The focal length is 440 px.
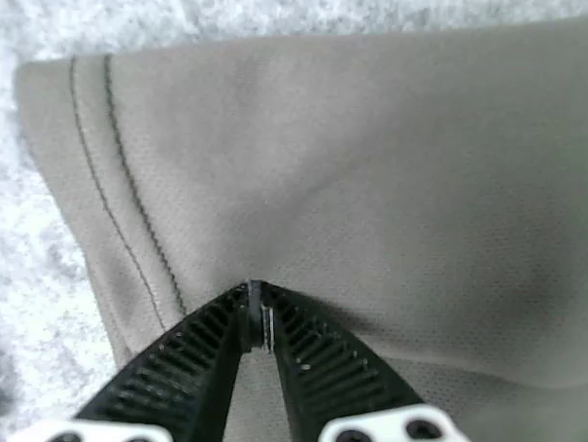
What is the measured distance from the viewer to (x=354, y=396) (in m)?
0.104

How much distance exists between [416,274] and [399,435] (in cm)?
6.6

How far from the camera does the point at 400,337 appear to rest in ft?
0.490

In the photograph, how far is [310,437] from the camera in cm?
9.4

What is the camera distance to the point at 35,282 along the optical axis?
4.56 inches

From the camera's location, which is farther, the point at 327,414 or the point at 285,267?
the point at 285,267

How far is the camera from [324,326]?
5.01 inches

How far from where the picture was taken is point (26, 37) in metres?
0.096

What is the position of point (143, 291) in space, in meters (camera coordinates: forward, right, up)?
(0.139, -0.048, -0.022)

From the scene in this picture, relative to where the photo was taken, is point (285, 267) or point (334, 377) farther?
point (285, 267)

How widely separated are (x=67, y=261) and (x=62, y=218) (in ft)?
0.039

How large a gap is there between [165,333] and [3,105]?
6.9 cm

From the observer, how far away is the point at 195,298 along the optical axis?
144 millimetres

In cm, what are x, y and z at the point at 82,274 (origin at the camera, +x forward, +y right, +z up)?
(11.7, -5.7, -1.4)

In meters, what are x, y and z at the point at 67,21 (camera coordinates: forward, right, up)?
(0.096, -0.050, 0.044)

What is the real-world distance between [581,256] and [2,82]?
6.14 inches

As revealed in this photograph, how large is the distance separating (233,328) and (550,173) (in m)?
0.101

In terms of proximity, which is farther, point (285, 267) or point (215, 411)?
point (285, 267)

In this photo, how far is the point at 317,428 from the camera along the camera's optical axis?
96 millimetres

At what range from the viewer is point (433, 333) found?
14.9 centimetres
